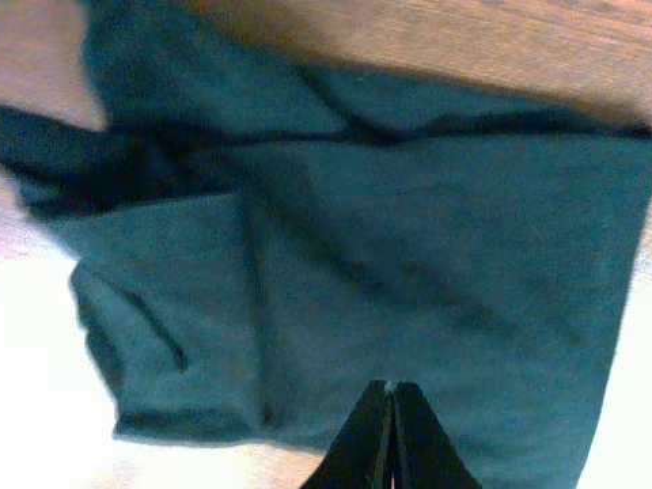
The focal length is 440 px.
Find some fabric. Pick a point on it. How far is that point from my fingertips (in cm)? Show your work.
Where the fingertips would meet: at (390, 404), depth ≈ 9.5 cm
Fabric: at (342, 228), depth ≈ 19.7 cm
Forward = object depth - fingertip depth = 19.7 - 9.5 = 10.2 cm
Right of the fingertips ≈ -2.1 cm
Down from the fingertips ≈ -4.1 cm
Straight-line distance = sqrt(forward^2 + right^2 + down^2) = sqrt(10.2^2 + (-2.1)^2 + (-4.1)^2) = 11.2 cm
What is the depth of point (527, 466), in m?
0.203
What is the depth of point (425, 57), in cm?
18.3
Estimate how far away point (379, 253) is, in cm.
19.6
